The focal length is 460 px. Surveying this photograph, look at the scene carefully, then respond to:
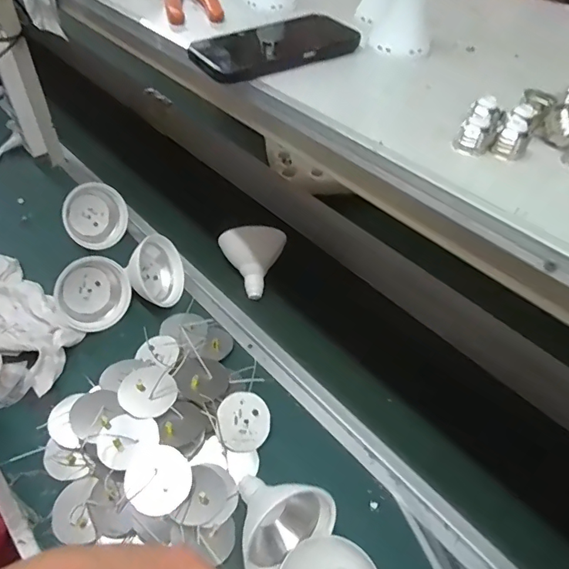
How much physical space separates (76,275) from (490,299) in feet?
2.102

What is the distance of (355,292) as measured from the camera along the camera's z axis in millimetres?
727

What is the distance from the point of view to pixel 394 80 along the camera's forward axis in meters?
0.470

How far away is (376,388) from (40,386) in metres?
0.489

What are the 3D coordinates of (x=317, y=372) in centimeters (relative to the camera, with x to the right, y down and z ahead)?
(5.2, 13.9, 72.0)

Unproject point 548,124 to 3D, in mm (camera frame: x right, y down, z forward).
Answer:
(203, -123, 377)

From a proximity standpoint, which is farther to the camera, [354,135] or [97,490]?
[97,490]

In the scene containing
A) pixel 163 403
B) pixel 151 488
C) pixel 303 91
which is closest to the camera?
pixel 303 91

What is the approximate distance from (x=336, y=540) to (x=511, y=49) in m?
0.556

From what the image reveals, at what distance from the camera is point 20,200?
93.4 centimetres

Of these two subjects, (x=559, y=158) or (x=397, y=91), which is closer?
(x=559, y=158)

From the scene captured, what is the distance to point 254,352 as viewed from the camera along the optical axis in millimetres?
708

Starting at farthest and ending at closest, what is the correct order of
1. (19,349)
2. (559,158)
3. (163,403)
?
1. (19,349)
2. (163,403)
3. (559,158)

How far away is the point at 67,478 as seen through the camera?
550mm

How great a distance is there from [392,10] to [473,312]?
1.345 ft

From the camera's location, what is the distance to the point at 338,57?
1.561 feet

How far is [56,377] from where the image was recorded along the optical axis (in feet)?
2.116

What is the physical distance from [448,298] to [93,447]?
536 millimetres

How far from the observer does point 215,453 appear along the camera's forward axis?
577mm

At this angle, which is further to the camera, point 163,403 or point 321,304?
point 321,304

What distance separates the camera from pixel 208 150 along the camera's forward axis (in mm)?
1013

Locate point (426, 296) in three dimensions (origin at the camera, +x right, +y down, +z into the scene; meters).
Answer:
(0.216, 0.019, 0.718)

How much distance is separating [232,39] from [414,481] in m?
0.556
